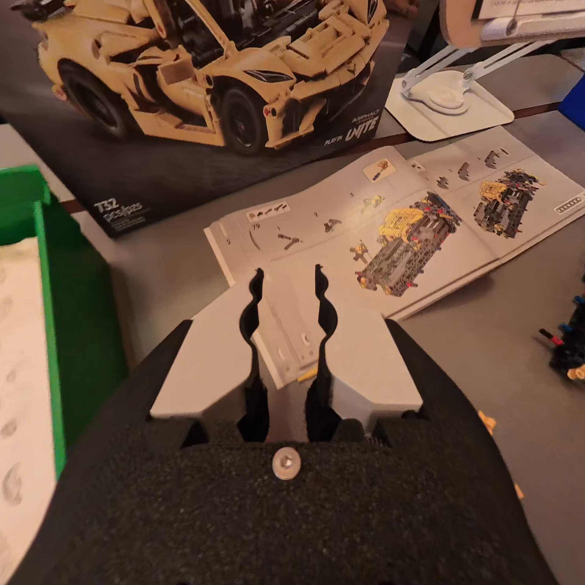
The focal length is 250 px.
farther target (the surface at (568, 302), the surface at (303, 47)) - the surface at (568, 302)
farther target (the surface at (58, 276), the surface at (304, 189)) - the surface at (304, 189)
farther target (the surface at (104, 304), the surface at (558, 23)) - the surface at (558, 23)
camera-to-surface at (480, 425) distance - 6.0 centimetres
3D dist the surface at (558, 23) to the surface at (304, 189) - 32.6 centimetres
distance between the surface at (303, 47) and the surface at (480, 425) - 30.4 centimetres
